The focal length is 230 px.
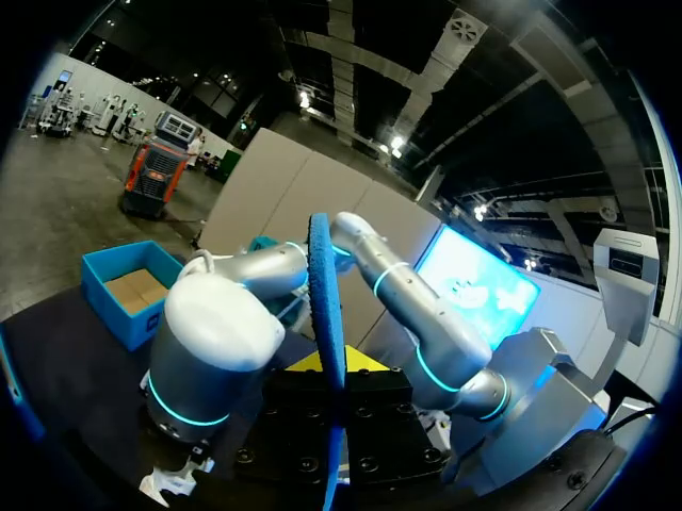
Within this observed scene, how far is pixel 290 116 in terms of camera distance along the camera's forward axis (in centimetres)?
684.8

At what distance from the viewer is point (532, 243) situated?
477.7 cm

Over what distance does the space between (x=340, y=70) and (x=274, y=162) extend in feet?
12.630

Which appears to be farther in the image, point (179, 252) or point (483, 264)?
point (179, 252)

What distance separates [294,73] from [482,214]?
729.2cm

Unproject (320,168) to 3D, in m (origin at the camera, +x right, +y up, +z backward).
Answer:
(-0.203, 0.980, -2.253)

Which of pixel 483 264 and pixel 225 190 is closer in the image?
pixel 483 264

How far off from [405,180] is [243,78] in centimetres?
649.8

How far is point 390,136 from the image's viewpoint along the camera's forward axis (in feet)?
19.535

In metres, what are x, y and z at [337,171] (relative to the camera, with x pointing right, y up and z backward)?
(-0.021, 0.927, -2.222)

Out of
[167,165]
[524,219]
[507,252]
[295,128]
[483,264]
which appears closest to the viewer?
[483,264]

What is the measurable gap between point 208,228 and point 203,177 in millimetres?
4397

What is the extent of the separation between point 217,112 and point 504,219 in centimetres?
943.9

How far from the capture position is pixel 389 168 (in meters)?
6.918

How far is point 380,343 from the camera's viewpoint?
2.217 metres

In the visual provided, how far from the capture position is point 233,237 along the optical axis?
246.2 cm

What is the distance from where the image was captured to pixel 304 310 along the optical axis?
1832 millimetres

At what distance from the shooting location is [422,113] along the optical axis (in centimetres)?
392.7

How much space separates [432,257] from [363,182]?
0.995 m

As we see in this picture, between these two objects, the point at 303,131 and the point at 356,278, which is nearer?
the point at 356,278

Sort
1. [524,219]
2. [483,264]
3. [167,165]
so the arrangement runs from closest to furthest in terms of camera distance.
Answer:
[483,264]
[167,165]
[524,219]

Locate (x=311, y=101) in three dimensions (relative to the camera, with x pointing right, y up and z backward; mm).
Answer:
(-926, 5341, -6148)

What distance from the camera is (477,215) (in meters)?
6.089
